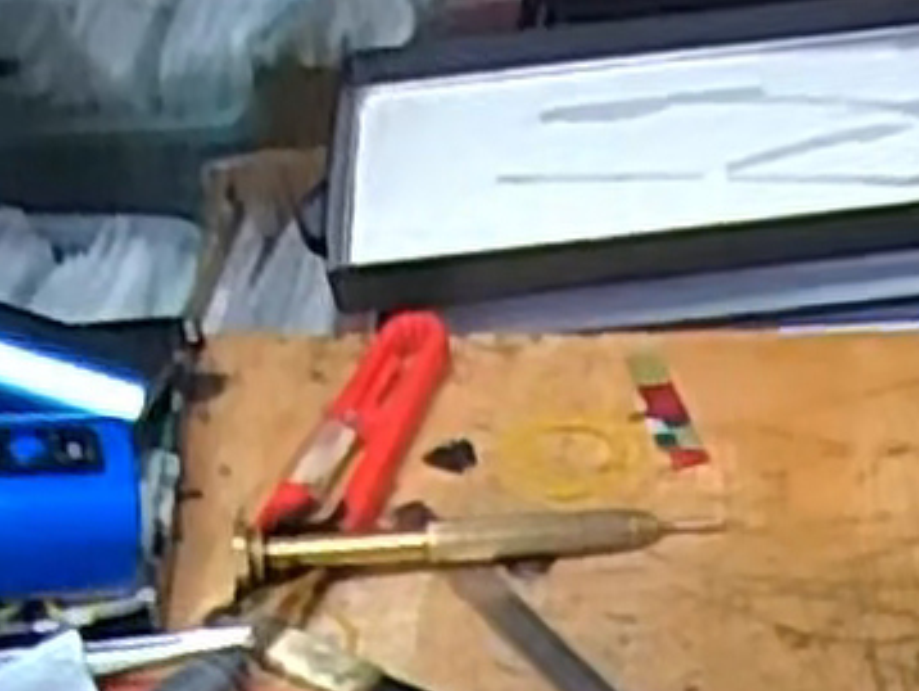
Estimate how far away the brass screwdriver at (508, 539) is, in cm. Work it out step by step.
Opposite edges: (238, 558), (723, 521)
Actual size parallel to the image plane ≈ 10.7 cm
Size in the image = sqrt((723 - 238)^2 + (558 - 521)^2) = 486 px
Focal length ≈ 1880 px
Depth = focal length * actual size / size in the image = 1880 * 10.7 / 486 = 41.4 cm
